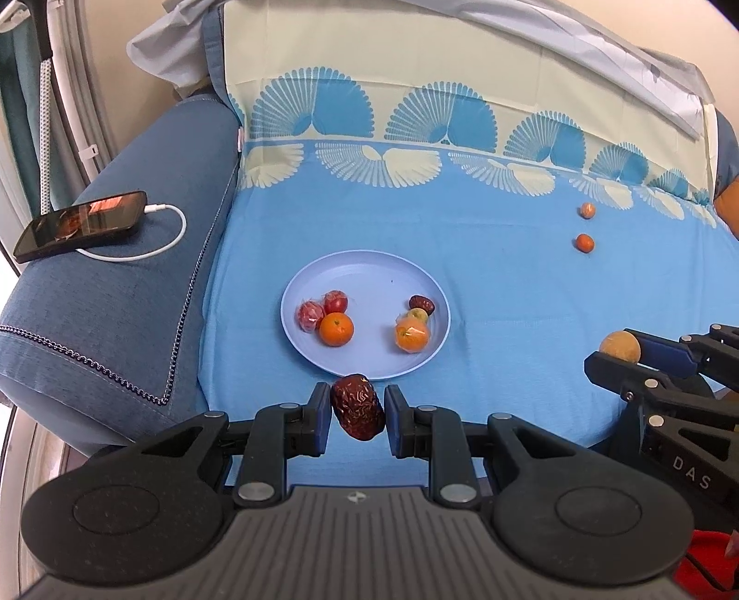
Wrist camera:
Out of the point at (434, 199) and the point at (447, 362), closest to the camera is the point at (447, 362).
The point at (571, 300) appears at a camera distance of 0.467 meters.
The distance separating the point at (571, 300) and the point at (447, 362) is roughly 0.254 meters.
